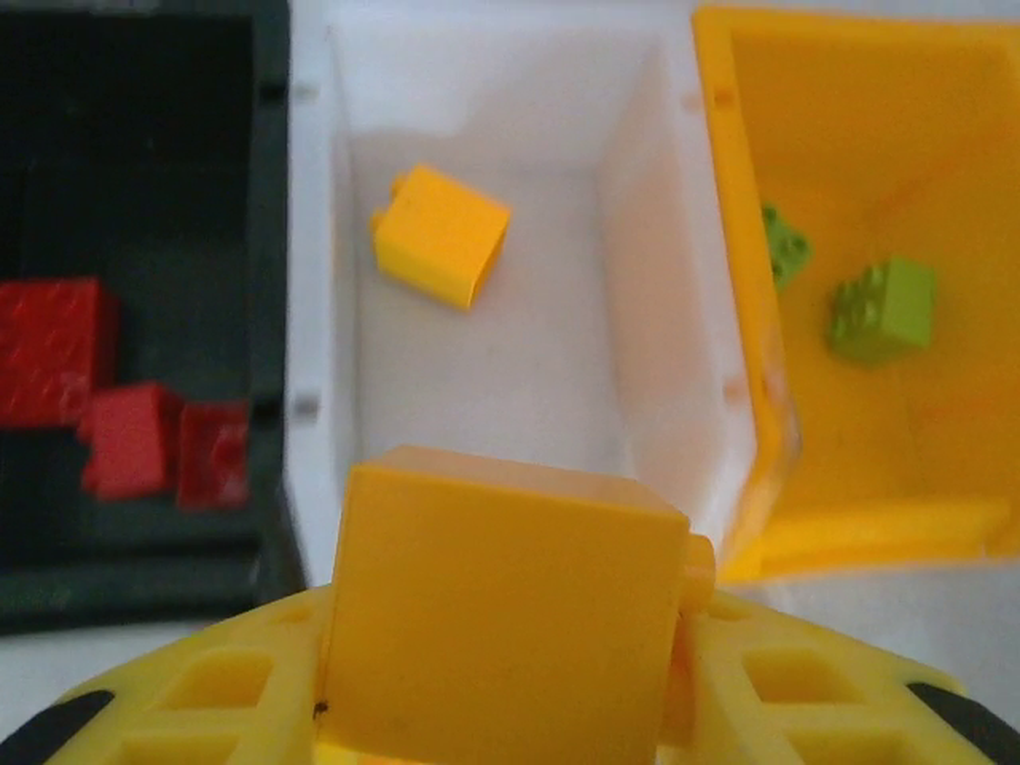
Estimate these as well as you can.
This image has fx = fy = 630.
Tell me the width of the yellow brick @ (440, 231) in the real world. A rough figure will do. around 4 cm
